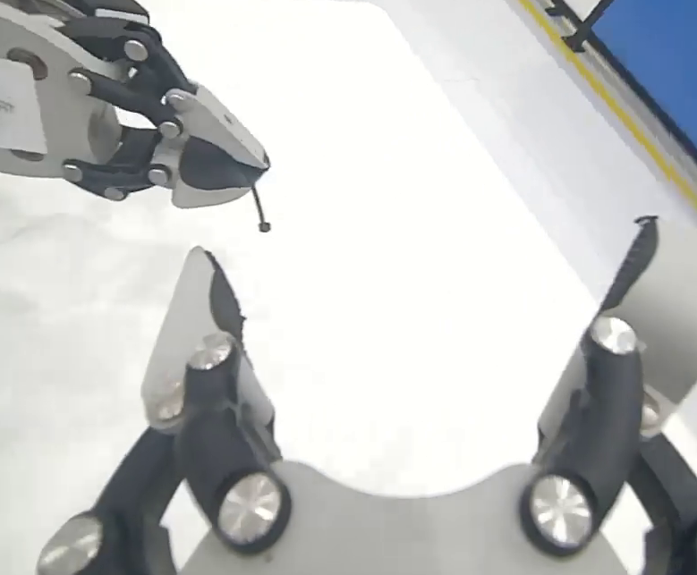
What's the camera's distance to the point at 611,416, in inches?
2.5 in
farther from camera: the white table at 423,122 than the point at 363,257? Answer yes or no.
yes
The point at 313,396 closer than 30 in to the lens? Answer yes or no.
yes
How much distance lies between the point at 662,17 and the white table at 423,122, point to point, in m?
2.018 m
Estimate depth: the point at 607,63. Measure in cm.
183.4 cm
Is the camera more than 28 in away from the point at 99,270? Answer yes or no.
no
